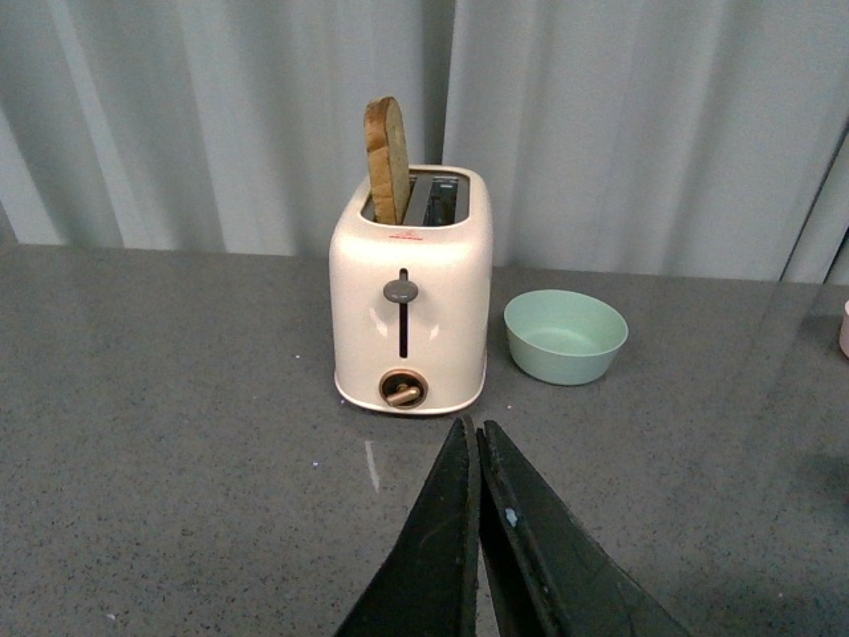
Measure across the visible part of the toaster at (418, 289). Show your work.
True size ≈ 12.0 cm
Edge pixels: (330, 289), (488, 289)
Size in the image = 488 - 330 = 158 px
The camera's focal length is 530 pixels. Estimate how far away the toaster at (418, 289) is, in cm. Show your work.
Depth = focal length * true size / size in the image = 530 * 12.0 / 158 = 40.3 cm
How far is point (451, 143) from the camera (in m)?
0.620
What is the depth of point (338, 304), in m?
0.409
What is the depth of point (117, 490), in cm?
38.8
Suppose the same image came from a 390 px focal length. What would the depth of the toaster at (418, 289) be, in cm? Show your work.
Depth = focal length * true size / size in the image = 390 * 12.0 / 158 = 29.6 cm
